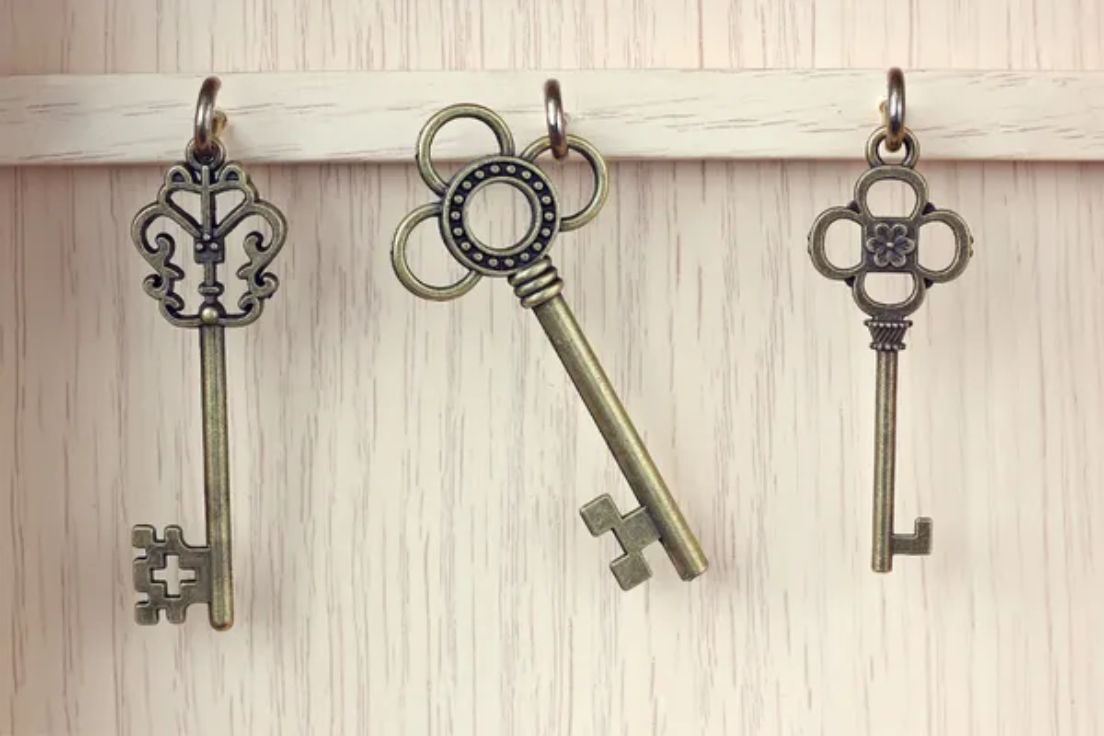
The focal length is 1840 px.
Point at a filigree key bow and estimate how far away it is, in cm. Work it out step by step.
Position in the image: (208, 240)
Opposite edges: (192, 146), (216, 322)
Span in the image = √((216 - 192)² + (322 - 146)²) = 178 px
Real span ≈ 2.7 cm
Distance = focal length × real span / span in the image = 1840 × 2.7 / 178 = 27.9 cm
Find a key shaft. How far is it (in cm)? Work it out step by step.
Position in the image: (609, 414)
Opposite edges: (529, 271), (698, 573)
Span in the image = √((698 - 529)² + (573 - 271)²) = 346 px
Real span ≈ 5.2 cm
Distance = focal length × real span / span in the image = 1840 × 5.2 / 346 = 27.7 cm
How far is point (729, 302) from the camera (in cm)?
29.4
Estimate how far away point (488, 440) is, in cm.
29.4
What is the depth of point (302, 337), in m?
0.293
